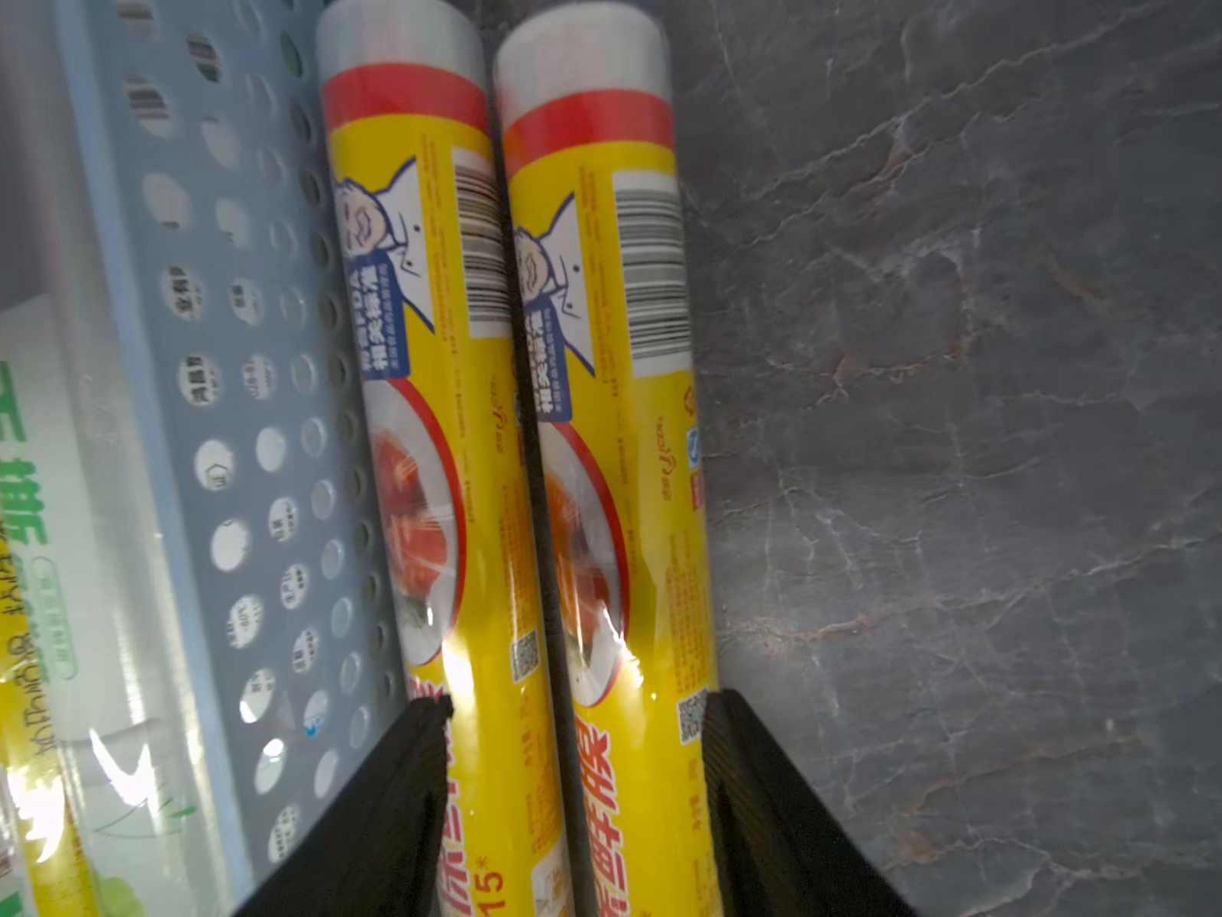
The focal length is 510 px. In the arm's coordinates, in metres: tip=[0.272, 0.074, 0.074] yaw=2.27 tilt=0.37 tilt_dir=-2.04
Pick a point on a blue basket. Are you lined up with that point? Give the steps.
Blue basket: pixel (227, 397)
Where the gripper would land: (593, 648)
Offset right in the picture ~ -0.067 m
Offset up in the picture ~ 0.057 m
Picture right, in the arm's axes = (cos(yaw), sin(yaw)) = (cos(2.27), sin(2.27)) = (-0.644, 0.765)
Picture up, in the arm's axes = (-sin(yaw), cos(yaw)) = (-0.765, -0.644)
Move = offset right * picture right + offset up * picture up = -0.067 * (-0.644, 0.765) + 0.057 * (-0.765, -0.644) = (0.000, -0.088) m
Goal = tip + move = (0.272, 0.074) + (0.000, -0.088) = (0.272, -0.014) m
Distance to move = sqrt(0.000**2 + (-0.088)**2) = 0.088 m
Lined up (within 0.02 m)? 0.088 >= 0.02, so no
